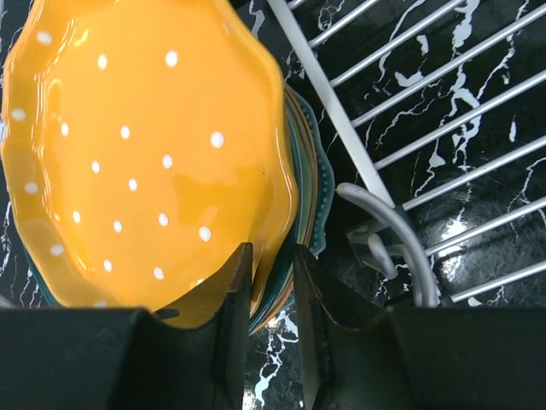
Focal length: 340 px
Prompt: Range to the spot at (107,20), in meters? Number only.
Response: 0.167

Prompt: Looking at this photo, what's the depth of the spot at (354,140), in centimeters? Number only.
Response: 14.1

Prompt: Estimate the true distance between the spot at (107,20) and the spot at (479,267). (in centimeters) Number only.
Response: 23.7

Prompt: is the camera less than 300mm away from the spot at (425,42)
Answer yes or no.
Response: yes

